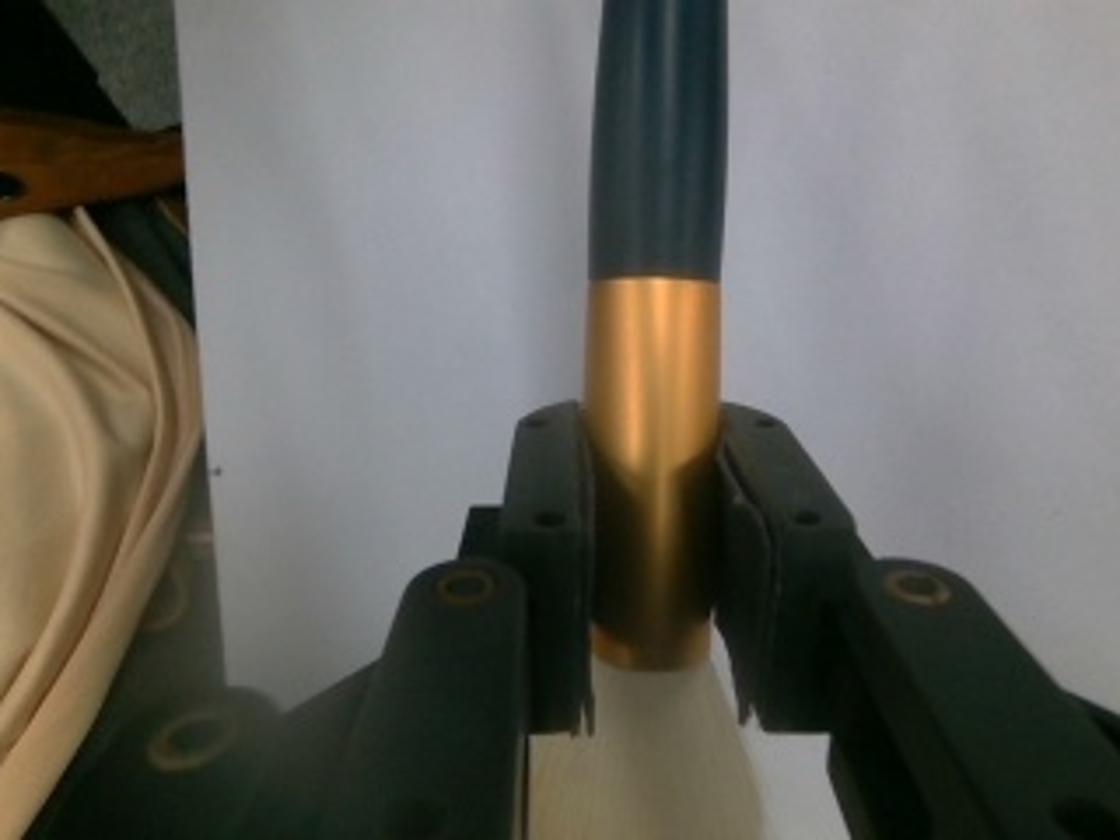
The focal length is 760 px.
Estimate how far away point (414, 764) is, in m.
0.048
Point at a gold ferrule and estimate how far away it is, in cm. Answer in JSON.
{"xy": [652, 390], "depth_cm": 8.0}
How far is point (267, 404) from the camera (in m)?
0.183
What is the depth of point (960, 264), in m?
0.168
